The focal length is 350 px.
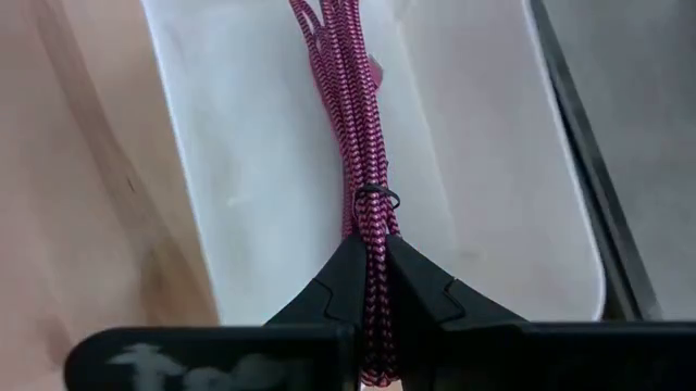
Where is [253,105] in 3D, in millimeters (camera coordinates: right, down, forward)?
(-48, -47, 186)

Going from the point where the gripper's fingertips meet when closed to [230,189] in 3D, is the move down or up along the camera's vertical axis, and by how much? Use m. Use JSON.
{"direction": "up", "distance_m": 0.021}

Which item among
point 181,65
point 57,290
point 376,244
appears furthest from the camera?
point 181,65

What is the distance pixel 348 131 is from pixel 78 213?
13.2cm

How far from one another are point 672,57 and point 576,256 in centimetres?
27.9

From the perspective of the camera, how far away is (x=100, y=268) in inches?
6.28

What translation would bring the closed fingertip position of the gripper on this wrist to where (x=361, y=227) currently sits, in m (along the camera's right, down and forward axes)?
(-0.006, -0.009, -0.009)

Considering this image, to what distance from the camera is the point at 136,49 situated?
0.173 metres

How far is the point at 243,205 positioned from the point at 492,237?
5.13 inches

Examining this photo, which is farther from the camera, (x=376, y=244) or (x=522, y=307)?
(x=522, y=307)

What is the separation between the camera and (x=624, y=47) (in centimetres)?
28.6

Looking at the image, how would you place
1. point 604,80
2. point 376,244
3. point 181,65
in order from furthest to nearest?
point 604,80
point 181,65
point 376,244

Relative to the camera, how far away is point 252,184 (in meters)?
0.182

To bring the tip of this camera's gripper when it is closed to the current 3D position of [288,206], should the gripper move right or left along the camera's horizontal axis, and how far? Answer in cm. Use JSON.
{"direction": "left", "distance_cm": 4.0}

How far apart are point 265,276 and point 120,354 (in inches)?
5.84

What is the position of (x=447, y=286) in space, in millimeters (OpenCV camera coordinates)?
(22, 19, 74)

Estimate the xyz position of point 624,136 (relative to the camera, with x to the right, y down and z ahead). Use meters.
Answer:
(0.220, -0.046, 0.276)

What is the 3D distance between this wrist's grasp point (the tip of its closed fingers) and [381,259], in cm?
1.6

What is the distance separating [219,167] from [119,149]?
46mm

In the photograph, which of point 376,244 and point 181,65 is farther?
point 181,65

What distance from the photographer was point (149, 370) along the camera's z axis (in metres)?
0.036

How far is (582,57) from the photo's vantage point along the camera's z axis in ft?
0.882

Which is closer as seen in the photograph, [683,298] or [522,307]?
[522,307]

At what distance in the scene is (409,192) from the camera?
0.207m

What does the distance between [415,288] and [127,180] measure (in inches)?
5.97

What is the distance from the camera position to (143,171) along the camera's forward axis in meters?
0.169

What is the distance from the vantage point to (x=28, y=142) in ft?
0.512
